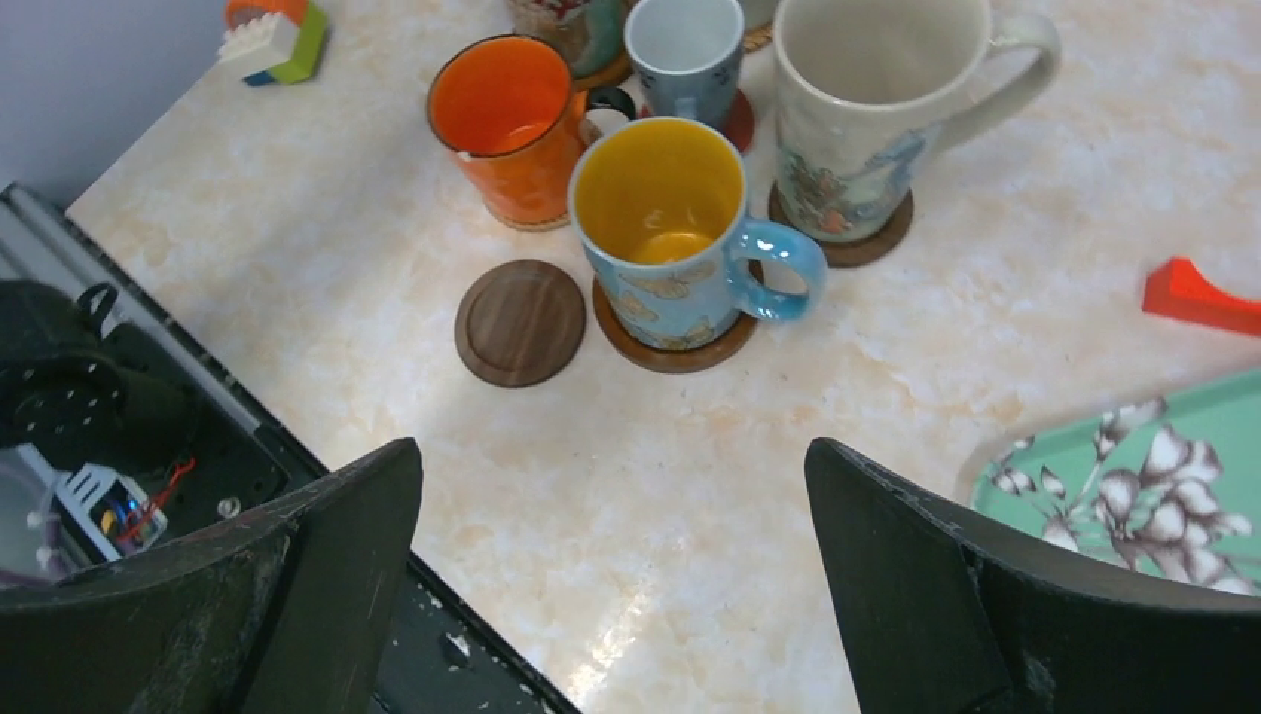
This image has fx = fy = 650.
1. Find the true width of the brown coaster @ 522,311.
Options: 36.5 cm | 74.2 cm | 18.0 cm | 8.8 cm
8.8 cm
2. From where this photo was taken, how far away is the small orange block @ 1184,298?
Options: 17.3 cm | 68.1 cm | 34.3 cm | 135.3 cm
34.3 cm
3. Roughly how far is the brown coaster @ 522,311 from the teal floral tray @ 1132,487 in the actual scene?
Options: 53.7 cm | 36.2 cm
36.2 cm
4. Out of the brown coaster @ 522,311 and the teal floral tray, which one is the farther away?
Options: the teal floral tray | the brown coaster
the brown coaster
